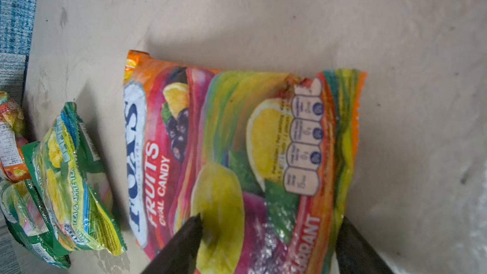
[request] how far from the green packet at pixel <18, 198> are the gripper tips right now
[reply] Approximately 385 mm.
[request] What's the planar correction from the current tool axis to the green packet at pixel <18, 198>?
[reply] Left by 330 mm; down by 136 mm.
